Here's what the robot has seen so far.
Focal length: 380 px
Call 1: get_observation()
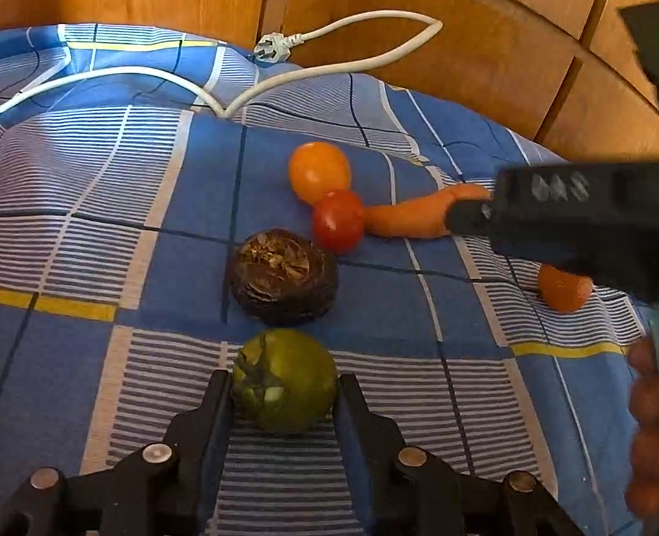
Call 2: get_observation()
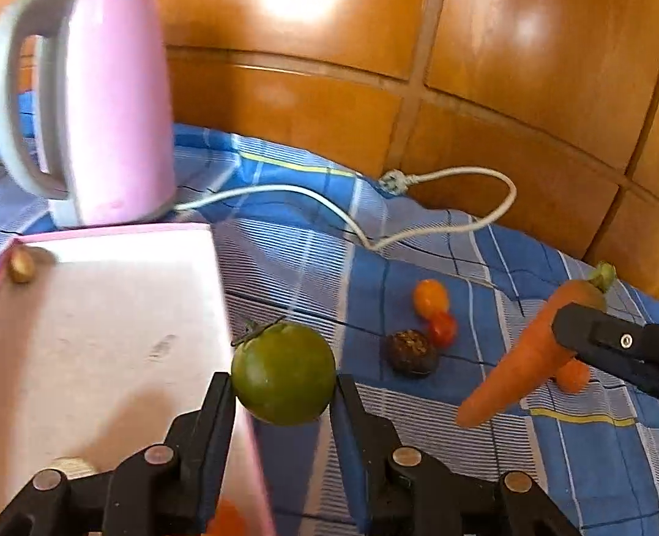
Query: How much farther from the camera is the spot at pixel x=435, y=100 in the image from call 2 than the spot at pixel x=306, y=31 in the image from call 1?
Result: 4.4 inches
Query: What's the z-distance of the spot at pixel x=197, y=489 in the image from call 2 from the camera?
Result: 2.5 inches
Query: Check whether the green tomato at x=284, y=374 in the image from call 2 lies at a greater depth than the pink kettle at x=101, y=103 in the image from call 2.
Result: no
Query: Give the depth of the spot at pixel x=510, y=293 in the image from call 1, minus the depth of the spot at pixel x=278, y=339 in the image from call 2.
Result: 3.7 inches
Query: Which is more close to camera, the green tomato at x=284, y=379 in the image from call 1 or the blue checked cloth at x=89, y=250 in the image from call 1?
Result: the green tomato
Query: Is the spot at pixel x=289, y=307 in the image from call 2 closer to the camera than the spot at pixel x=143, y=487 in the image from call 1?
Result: no
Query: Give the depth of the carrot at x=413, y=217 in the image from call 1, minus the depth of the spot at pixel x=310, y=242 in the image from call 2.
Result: -6.3 inches
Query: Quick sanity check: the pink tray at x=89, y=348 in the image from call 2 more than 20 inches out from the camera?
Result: no
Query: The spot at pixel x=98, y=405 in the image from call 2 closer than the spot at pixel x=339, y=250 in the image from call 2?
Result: yes
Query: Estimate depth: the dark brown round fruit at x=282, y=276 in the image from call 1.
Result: 5.3 inches
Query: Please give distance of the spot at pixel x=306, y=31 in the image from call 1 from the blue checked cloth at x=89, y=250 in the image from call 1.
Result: 12.4 inches
